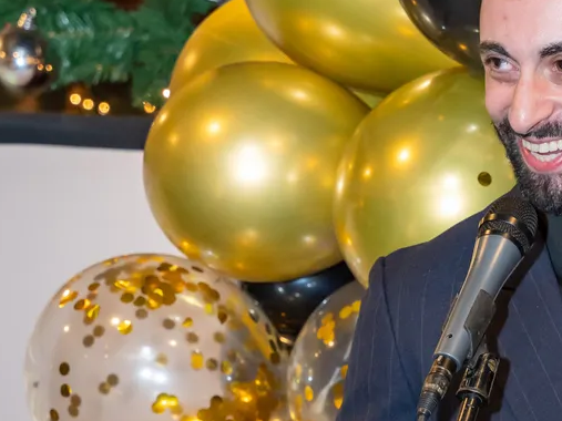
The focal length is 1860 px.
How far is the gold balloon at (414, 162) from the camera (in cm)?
227.0
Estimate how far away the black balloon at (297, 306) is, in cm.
276.0
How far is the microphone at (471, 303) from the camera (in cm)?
155.2
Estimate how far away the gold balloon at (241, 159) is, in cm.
249.4
